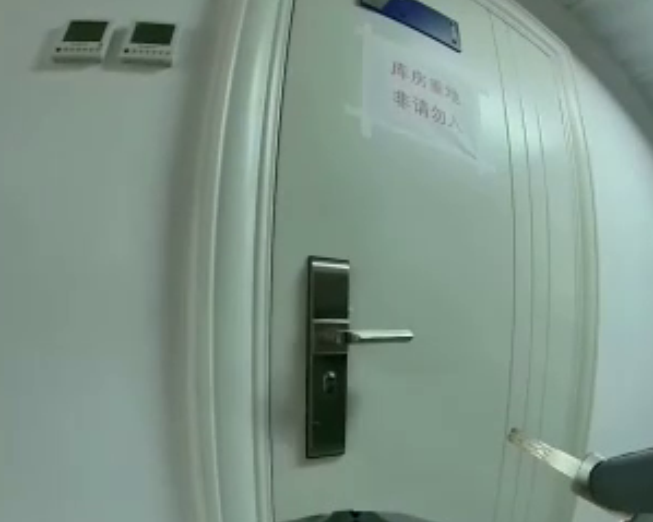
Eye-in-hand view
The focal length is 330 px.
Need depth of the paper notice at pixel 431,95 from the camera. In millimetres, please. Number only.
691
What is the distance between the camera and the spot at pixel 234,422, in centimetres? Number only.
42.1
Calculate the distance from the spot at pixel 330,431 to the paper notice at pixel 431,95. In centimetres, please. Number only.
70.1
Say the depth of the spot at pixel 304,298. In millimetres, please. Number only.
510
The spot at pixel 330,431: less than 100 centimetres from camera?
Yes
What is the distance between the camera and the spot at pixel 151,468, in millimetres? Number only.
372
